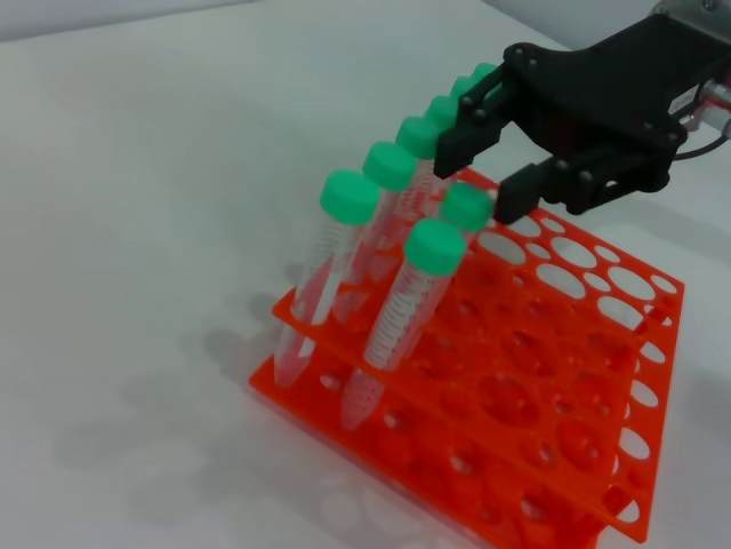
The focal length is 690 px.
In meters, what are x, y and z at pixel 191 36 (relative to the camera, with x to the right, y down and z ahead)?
(-0.137, -0.200, 0.579)

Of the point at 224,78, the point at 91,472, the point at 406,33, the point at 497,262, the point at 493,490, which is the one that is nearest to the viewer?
the point at 91,472

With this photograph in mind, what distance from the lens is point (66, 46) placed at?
1.644 ft

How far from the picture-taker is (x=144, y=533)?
0.259m

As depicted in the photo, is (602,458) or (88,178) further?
(88,178)

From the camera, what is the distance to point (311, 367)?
33.3cm

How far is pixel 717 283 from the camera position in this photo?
55.9 centimetres

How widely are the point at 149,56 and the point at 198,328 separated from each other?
0.278m

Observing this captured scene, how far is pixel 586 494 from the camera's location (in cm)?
28.0

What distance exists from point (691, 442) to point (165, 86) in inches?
16.35

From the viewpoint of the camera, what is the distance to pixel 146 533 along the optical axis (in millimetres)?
259

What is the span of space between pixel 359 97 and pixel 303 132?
9.9 cm

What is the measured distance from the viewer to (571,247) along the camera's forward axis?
17.59 inches

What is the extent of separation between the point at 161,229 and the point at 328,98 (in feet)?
0.786

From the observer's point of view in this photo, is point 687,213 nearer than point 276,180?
No

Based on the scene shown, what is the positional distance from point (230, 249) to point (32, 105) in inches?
6.39

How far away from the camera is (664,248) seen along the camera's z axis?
1.877ft

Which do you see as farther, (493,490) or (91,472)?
(493,490)

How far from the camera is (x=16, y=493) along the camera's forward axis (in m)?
0.255

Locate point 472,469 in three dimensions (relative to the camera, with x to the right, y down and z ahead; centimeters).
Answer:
(5.2, 8.8, 32.0)

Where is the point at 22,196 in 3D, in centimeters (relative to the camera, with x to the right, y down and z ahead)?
(-17.7, -4.3, 37.2)

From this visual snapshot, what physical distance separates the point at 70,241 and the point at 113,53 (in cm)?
21.7

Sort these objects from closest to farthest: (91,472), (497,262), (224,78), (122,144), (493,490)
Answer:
(91,472) → (493,490) → (497,262) → (122,144) → (224,78)
